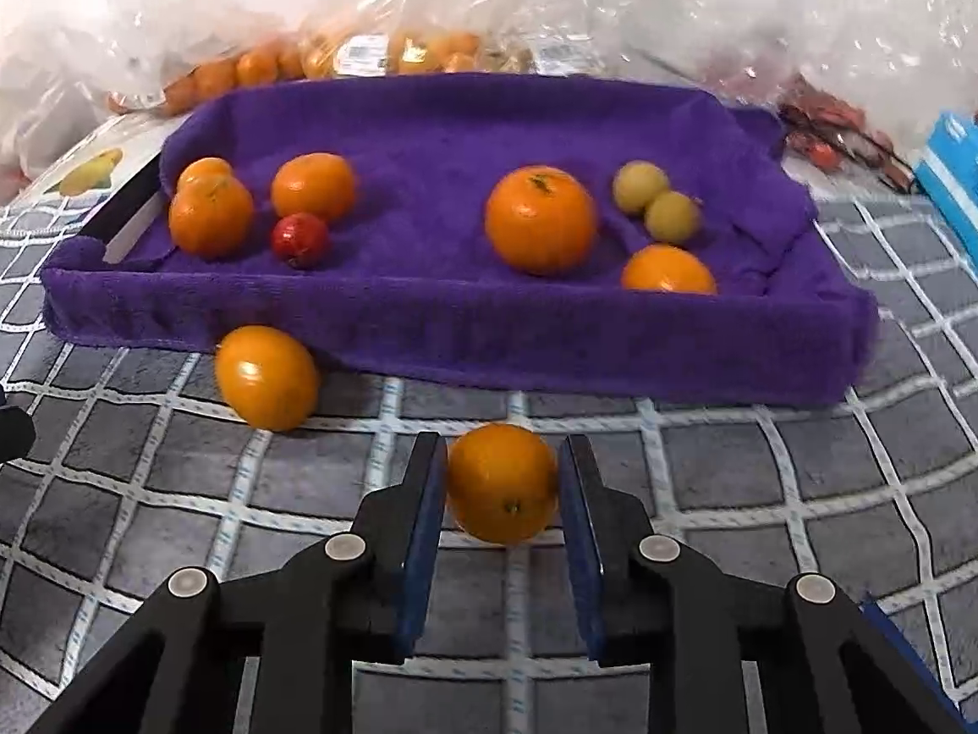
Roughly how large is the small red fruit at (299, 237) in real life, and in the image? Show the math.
Real size ≈ 2.2 cm
Endpoints: (285, 261), (313, 215)
Size in pixels = √((313 − 285)² + (261 − 215)²) = 54 px
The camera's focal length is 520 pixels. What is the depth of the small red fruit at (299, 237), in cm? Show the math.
Distance = focal length × real size ÷ size in pixels = 520 × 2.2 ÷ 54 = 21.2 cm
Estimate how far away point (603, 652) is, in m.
0.063
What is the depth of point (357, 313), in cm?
15.7
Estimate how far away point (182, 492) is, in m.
0.137
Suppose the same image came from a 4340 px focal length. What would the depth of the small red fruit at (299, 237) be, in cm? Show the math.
Distance = focal length × real size ÷ size in pixels = 4340 × 2.2 ÷ 54 = 176.8 cm
